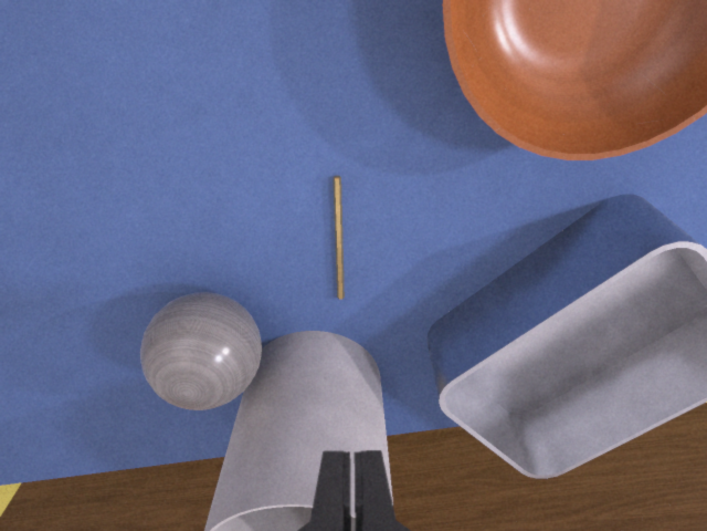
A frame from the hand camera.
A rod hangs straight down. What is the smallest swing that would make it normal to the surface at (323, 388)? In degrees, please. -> 89
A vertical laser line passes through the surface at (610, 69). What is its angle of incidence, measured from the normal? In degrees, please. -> 31
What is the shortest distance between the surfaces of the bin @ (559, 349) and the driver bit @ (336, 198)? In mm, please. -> 61
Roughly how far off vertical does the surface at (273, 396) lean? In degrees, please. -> 1
